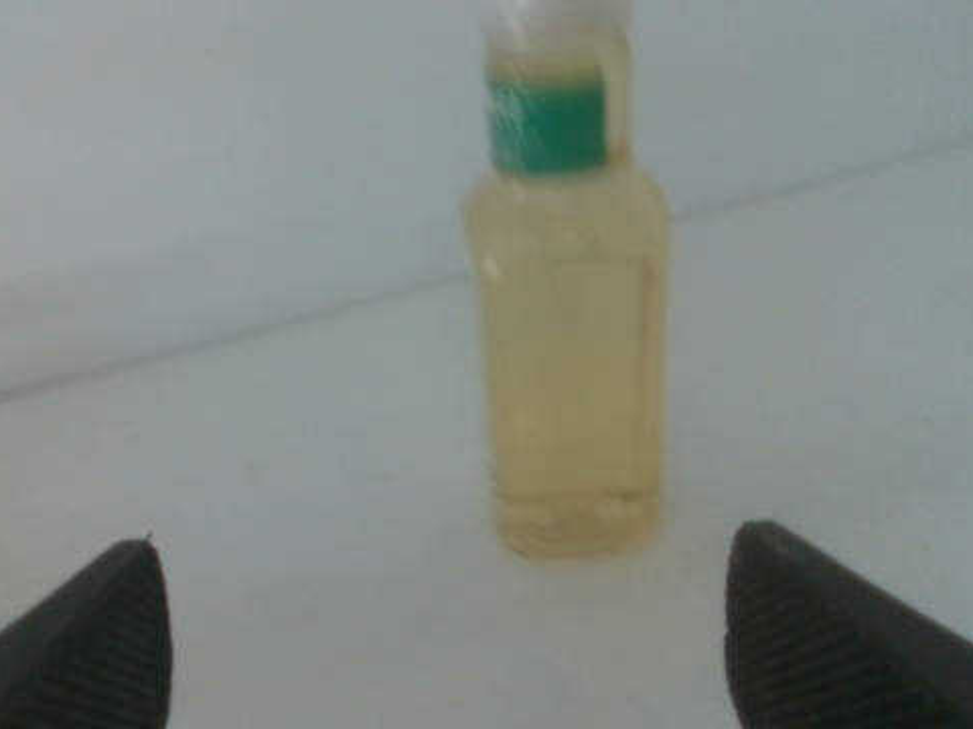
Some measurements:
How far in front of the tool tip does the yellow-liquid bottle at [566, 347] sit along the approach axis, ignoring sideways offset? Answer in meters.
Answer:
About 0.166 meters
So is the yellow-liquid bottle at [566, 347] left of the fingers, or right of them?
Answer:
Right
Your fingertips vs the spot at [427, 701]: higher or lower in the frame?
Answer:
Higher
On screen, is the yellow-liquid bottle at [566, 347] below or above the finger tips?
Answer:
Above
